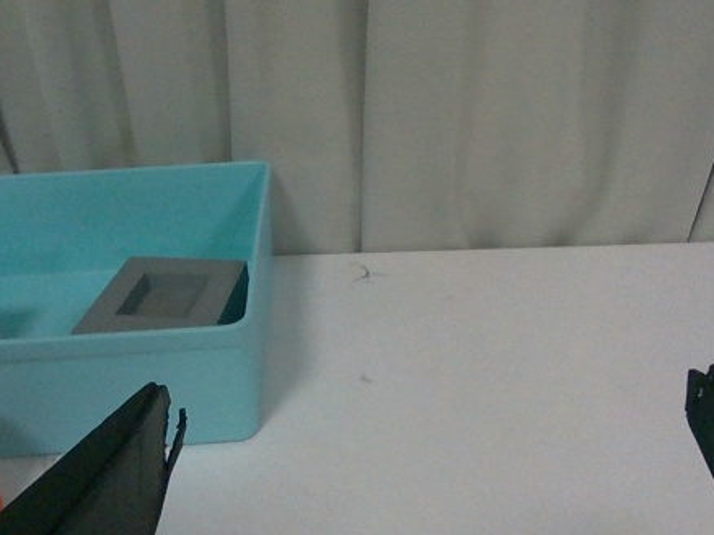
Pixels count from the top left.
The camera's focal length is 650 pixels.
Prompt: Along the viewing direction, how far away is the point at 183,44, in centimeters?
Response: Maybe 50.5 centimeters.

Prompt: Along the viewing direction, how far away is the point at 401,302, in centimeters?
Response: Maybe 56.5 centimeters.

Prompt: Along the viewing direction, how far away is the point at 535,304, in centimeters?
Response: Maybe 56.1 centimeters.

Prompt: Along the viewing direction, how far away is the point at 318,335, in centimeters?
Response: Maybe 52.9 centimeters.

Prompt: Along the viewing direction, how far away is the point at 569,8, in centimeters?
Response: Maybe 49.9 centimeters.

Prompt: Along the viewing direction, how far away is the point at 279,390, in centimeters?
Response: Maybe 47.9 centimeters.

